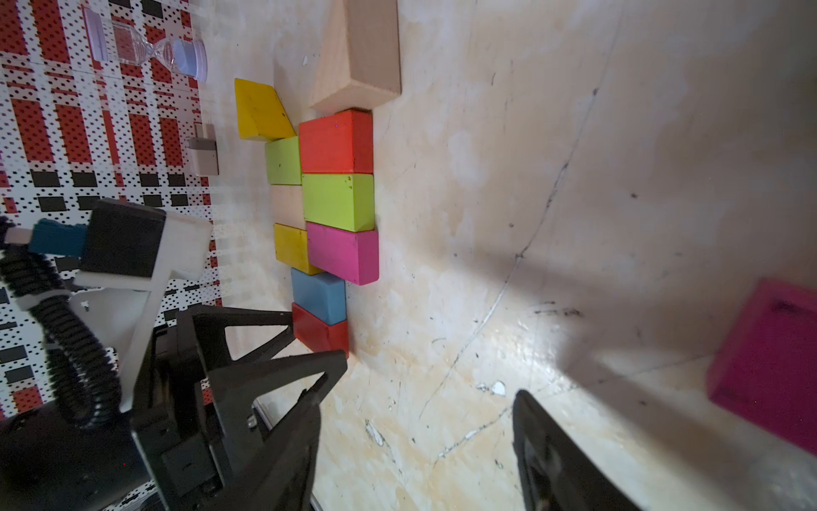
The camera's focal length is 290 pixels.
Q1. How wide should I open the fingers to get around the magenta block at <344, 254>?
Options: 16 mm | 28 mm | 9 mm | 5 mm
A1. 28 mm

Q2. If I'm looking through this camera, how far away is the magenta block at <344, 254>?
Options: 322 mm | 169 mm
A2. 169 mm

